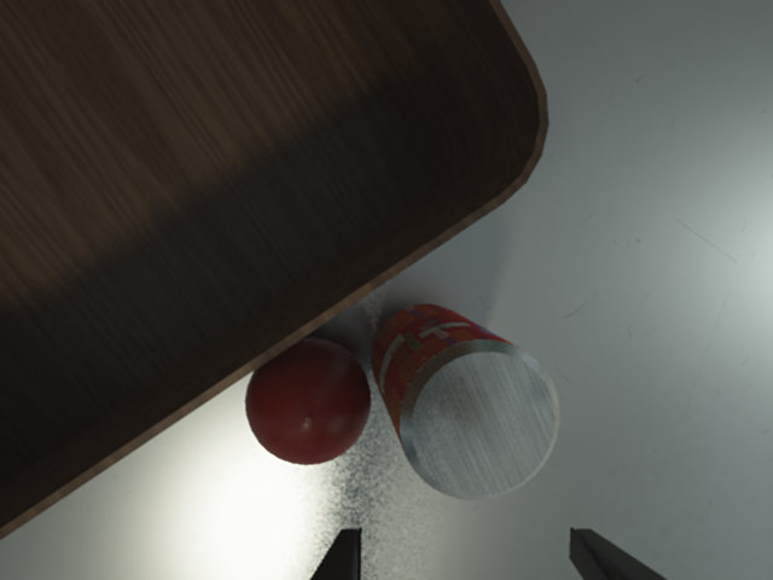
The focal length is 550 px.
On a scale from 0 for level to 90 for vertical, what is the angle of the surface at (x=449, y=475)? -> 0°
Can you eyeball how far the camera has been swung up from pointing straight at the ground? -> 9°
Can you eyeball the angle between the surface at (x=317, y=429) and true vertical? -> 79°
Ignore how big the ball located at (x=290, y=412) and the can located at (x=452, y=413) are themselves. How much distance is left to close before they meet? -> 4 millimeters
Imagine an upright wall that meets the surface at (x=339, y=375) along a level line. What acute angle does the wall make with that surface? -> 41°
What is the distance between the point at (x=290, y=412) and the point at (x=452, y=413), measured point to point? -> 87 millimeters
